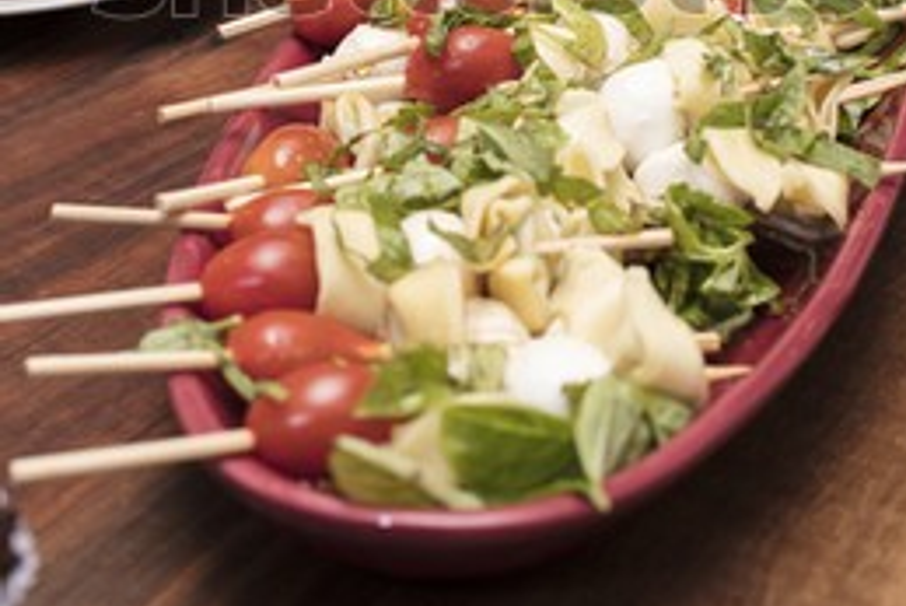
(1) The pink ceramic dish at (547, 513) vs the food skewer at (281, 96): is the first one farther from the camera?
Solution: No.
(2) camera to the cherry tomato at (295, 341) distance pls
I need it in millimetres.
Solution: 878 millimetres.
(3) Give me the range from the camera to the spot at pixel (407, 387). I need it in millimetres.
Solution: 861 millimetres.
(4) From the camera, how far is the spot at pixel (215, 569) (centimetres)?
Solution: 88.7 centimetres.
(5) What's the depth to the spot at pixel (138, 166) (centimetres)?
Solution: 108.8 centimetres.
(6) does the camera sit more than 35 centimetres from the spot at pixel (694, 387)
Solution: Yes.
